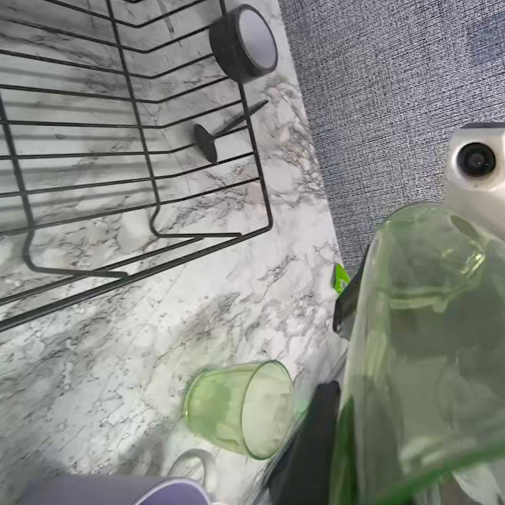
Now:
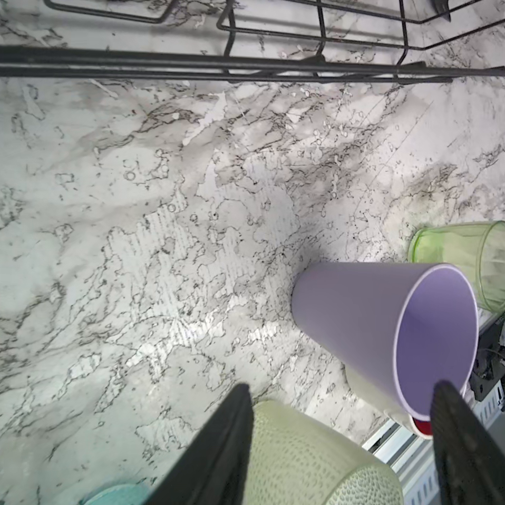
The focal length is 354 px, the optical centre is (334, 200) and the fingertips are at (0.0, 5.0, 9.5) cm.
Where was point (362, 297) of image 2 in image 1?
out of view
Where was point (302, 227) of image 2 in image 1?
[11, 449]
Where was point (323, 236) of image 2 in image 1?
[50, 445]
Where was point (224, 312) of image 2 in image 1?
out of view
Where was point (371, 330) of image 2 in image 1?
out of view
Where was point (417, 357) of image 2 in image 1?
out of view
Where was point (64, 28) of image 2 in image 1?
out of view
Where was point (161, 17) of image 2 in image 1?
out of view
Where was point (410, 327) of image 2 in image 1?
out of view
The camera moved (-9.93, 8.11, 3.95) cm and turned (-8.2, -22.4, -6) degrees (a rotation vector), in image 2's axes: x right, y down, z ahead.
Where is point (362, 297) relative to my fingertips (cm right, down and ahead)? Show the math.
Same point in image 1: out of view, so can't triangulate
Estimated depth ≈ 22.3 cm
Right of the camera ≈ 1.8 cm
Down from the camera ≈ 5.7 cm
From the fingertips = (right, down, depth) - fingertips = (1.8, 5.7, 22.3) - (0.0, 5.0, 9.5) = (1.8, 0.7, 12.8) cm
Between the fingers? no
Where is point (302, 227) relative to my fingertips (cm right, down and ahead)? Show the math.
Same point in image 1: (11, 449)
Lens distortion: small
Corrected for the turn = (11, 449) rotated by (8.2, 22.4, 6) degrees = (203, 318)
Parallax in x = 203 - 302 = -99 px
Pixels from centre = 203 - 334 = -131 px
Depth = (focal length · move right - pixels from centre · move ahead) / parallax = (354 · (-9.93) - (-131) · 3.95) / (-99) = (-3515.22 - (-517.45)) / (-99) = -2997.77 / (-99) = 30.3 cm
Right of the camera = (x - centre x) · depth / focal length = (302 - 334) · 30.3 / 354 = -2.7 cm
Down from the camera = (y - centre y) · depth / focal length = (227 - 200) · 30.3 / 354 = 2.3 cm
From the fingertips = (right, down, depth) - fingertips = (-2.7, 2.3, 30.3) - (0.0, 5.0, 9.5) = (-2.7, -2.7, 20.8) cm
Between the fingers? no
